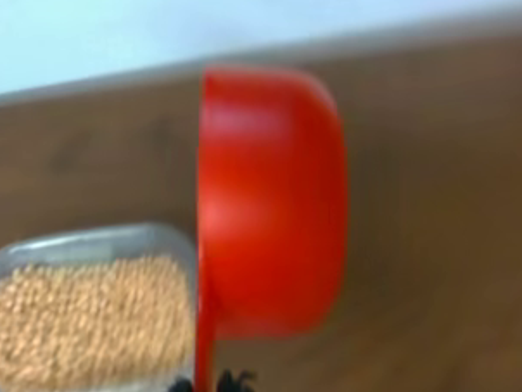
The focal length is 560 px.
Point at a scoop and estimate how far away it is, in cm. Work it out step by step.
Location: (273, 175)
Endpoints: (197, 239), (344, 241)
Apparent size = √((344 - 197)² + (241 - 239)²) = 147 px
Real size ≈ 2.8 cm
Distance = focal length × real size / apparent size = 560 × 2.8 / 147 = 10.7 cm
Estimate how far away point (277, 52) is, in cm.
56.4
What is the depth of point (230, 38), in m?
0.542
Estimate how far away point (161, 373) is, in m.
0.376
